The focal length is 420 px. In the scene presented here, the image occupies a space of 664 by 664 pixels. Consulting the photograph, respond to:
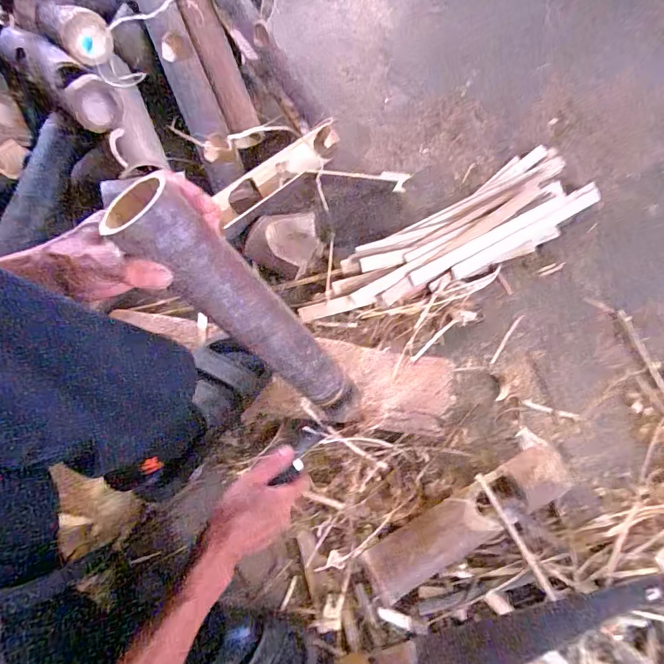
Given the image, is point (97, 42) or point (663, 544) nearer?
point (663, 544)

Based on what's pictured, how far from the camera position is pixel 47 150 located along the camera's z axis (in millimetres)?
707

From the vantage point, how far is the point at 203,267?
0.32 m

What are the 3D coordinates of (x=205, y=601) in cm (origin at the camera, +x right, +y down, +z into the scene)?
(-11.8, 25.2, 39.1)

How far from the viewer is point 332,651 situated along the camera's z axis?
0.54 metres

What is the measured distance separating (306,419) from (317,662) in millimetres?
301

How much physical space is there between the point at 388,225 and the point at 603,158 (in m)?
0.44

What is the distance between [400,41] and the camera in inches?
34.83

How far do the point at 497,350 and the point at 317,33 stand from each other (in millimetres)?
767

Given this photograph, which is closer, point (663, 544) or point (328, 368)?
point (328, 368)

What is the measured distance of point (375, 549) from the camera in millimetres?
557

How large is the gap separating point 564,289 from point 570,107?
0.41m

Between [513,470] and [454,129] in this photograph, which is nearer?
[513,470]

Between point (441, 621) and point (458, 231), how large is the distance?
1.909ft

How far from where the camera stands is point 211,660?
1.557ft

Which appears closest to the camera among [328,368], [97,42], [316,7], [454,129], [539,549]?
[328,368]

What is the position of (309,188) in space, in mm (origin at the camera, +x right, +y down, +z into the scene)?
(-38, -249, 724)

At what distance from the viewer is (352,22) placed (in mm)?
899

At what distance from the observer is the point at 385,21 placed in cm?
90.9

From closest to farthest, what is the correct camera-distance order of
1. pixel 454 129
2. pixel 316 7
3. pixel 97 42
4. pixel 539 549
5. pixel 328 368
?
1. pixel 328 368
2. pixel 539 549
3. pixel 97 42
4. pixel 454 129
5. pixel 316 7

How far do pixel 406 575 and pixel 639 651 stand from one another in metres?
0.34

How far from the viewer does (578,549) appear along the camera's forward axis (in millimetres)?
587

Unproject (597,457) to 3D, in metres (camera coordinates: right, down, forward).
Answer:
(0.406, 0.192, 0.638)
